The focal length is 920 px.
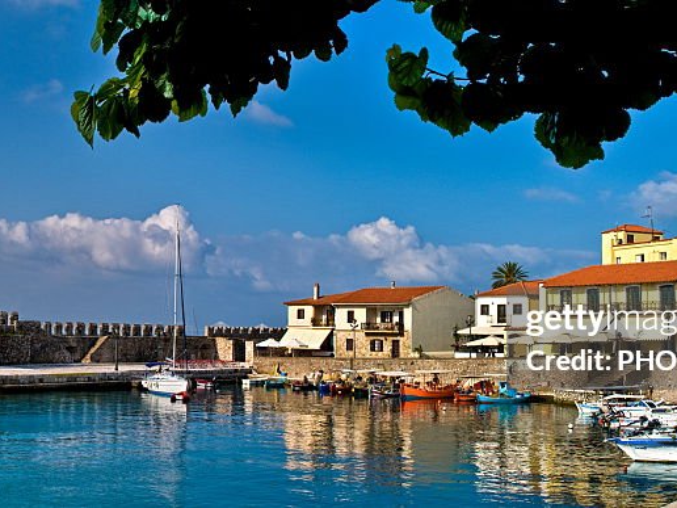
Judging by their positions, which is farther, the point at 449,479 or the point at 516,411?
the point at 516,411

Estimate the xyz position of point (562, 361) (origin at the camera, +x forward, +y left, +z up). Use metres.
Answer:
(45.56, -11.14, -5.35)

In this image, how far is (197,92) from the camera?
2.10 m

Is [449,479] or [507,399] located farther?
[507,399]

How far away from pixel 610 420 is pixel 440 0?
105 feet

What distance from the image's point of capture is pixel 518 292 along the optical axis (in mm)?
55017

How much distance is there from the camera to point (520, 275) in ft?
238

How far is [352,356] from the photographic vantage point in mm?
58074

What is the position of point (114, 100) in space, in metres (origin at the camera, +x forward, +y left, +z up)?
(2.15, 0.51, 0.35)

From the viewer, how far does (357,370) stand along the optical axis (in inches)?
2098

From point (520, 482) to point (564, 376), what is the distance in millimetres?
23947

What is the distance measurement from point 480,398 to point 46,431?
63.8 feet

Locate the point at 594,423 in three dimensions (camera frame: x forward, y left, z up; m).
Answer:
(33.99, -9.54, -6.29)

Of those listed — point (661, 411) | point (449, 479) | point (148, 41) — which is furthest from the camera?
point (661, 411)

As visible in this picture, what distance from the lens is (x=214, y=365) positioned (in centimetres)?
6065

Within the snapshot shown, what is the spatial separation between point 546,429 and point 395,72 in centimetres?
3179

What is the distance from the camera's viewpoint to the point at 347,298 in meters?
59.9

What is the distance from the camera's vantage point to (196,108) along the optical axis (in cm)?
215

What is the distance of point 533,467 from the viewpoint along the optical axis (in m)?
24.2

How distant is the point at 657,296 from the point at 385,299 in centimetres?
1973

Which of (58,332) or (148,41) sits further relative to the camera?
(58,332)

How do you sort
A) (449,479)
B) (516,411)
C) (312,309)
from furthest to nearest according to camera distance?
1. (312,309)
2. (516,411)
3. (449,479)

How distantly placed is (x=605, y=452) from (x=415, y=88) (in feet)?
86.8
